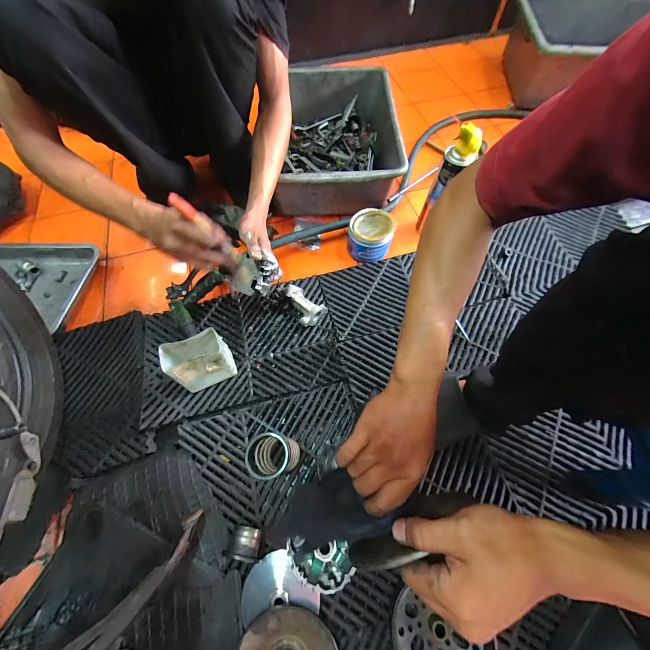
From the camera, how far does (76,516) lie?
0.45 meters

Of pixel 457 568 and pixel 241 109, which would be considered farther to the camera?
pixel 241 109

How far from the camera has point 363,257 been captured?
65.7 centimetres

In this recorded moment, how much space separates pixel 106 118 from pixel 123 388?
463mm

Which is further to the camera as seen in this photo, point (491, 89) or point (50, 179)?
point (491, 89)

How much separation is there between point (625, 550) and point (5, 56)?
0.79 m

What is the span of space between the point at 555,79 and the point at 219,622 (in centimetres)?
157.0

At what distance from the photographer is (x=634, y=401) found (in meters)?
0.45

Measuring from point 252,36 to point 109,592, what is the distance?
875 millimetres

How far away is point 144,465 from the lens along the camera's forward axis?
48.7 centimetres

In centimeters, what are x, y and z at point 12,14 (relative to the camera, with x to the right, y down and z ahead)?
(-33.9, -33.7, 29.8)

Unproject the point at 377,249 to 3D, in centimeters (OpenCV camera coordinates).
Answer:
(12.0, -17.2, 62.7)

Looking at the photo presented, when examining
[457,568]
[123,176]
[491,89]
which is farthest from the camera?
[491,89]

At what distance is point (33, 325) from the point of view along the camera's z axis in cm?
47.8

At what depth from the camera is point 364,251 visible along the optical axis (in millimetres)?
633

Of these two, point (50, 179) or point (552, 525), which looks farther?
point (50, 179)

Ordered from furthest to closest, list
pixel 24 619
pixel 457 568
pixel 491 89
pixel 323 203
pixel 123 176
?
pixel 491 89 → pixel 123 176 → pixel 323 203 → pixel 24 619 → pixel 457 568

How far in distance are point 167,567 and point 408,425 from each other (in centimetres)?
39.9

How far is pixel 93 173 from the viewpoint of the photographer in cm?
44.9

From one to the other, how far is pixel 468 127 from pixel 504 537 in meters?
0.61

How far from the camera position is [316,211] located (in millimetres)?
708

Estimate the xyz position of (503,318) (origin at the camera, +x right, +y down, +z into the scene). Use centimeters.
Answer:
(39.1, -1.4, 60.1)

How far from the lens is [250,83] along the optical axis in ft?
1.68
